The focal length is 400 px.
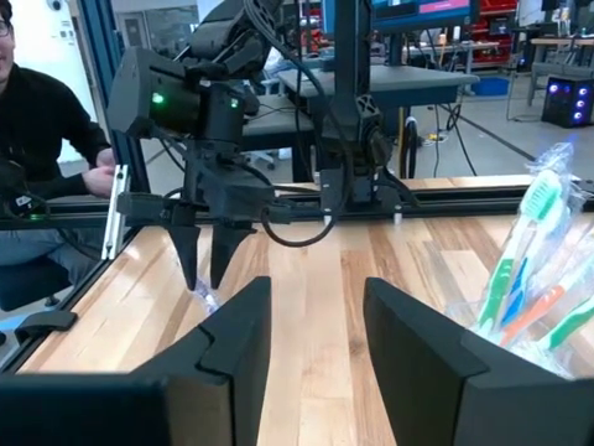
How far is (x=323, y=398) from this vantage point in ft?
1.10

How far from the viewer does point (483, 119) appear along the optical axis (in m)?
4.91

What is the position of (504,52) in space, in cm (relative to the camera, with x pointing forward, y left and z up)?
(546.3, -276.0, 227.2)

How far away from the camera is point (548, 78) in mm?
4634

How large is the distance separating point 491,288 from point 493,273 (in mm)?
11

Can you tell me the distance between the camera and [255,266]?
0.53m

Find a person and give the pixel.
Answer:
[1, 136]

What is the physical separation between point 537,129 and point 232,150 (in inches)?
193.10

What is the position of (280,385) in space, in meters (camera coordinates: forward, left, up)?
(0.347, 0.015, -0.141)

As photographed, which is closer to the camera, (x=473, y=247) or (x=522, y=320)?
(x=522, y=320)

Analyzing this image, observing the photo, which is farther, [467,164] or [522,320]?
[467,164]

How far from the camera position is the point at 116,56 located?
21.76 inches

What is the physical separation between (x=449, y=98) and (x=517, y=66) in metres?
5.33

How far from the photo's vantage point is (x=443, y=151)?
12.601 ft

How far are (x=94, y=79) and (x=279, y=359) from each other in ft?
1.55

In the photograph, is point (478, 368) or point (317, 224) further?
point (317, 224)

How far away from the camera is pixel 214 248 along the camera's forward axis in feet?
1.45

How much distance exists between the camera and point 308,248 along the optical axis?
22.46 inches
